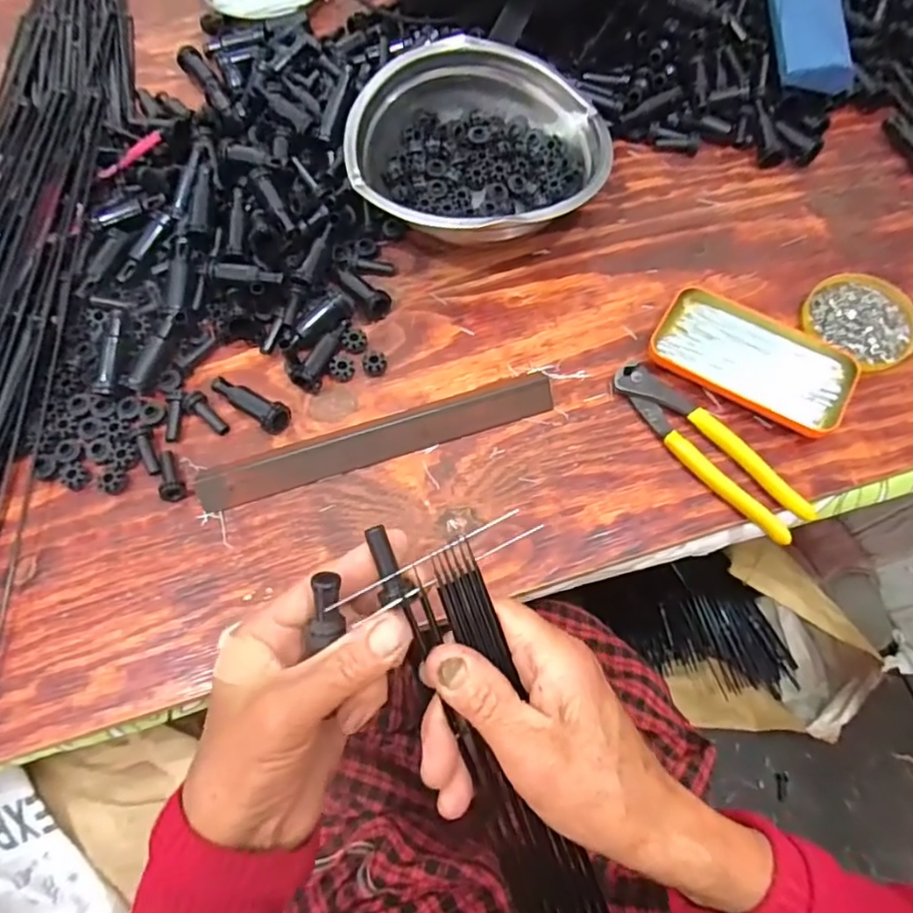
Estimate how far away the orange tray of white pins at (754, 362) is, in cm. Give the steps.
Edge pixels: (662, 316), (848, 405)
Real size ≈ 15.5 cm
Size in pixels = √((848 - 662)² + (405 - 316)²) = 206 px
Focal length ≈ 610 px
Depth = focal length × real size / size in pixels = 610 × 15.5 / 206 = 45.9 cm
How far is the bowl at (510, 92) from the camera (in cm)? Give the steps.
Edge pixels: (342, 140), (612, 140)
Real size ≈ 22.5 cm
Size in pixels = 612 - 342 = 270 px
Depth = focal length × real size / size in pixels = 610 × 22.5 / 270 = 50.8 cm
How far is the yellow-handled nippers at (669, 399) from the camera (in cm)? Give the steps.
Edge pixels: (614, 376), (791, 533)
Real size ≈ 17.0 cm
Size in pixels = √((791 - 614)² + (533 - 376)²) = 237 px
Depth = focal length × real size / size in pixels = 610 × 17.0 / 237 = 43.8 cm
